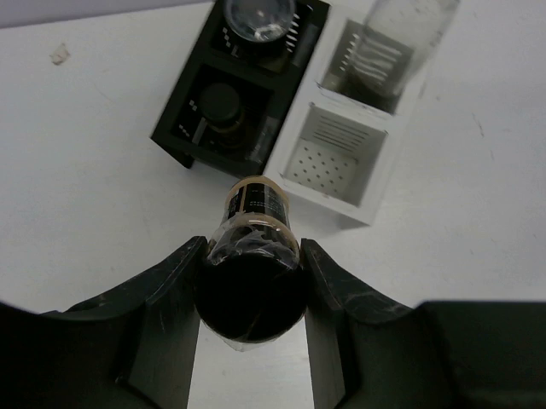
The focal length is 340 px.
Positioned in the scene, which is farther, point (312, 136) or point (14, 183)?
point (14, 183)

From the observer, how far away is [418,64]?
0.248 m

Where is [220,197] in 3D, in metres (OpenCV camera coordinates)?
(-0.060, -0.014, 0.434)

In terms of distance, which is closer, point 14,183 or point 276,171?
point 276,171

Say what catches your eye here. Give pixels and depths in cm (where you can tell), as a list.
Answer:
- dark lid (252,277): 11.3 cm
- clear bottle (401,21)
- dark-lidded jar (220,102): 31.2 cm
- grey-lidded shaker (256,13): 29.2 cm
- white rack (375,183): 30.1 cm
- black rack (175,141): 31.1 cm

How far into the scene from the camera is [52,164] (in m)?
0.447

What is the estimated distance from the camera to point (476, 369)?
3.1cm

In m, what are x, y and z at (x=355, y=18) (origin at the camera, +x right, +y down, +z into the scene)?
(0.084, -0.180, 0.316)

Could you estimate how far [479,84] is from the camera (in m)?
0.439

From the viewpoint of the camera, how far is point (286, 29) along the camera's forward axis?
29.0 cm

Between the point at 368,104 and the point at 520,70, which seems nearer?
the point at 368,104

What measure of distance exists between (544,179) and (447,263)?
0.549 ft

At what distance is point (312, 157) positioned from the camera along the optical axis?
1.345 feet

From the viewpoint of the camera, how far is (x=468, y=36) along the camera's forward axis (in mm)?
447

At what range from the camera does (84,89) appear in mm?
457

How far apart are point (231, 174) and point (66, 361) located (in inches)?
10.62

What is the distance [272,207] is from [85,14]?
1.576ft

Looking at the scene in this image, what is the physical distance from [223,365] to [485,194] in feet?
1.289
